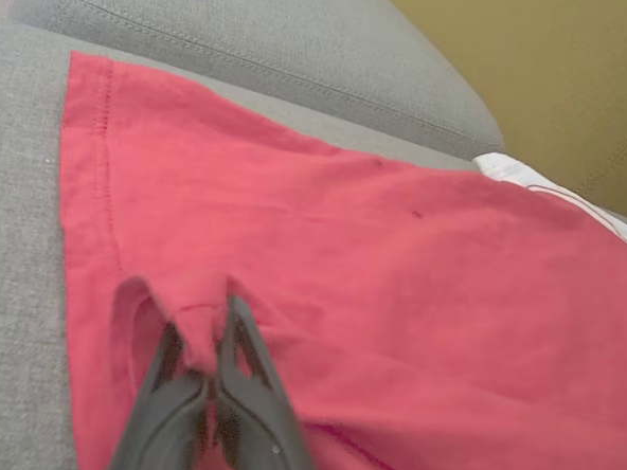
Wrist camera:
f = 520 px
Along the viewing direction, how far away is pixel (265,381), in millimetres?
Approximately 83 mm

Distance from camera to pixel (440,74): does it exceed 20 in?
Yes

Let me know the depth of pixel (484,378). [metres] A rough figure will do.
Approximately 0.19 m

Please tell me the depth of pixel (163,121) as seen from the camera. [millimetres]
Approximately 215 mm

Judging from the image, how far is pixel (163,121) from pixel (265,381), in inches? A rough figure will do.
Approximately 6 in

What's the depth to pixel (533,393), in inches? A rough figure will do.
Approximately 8 in

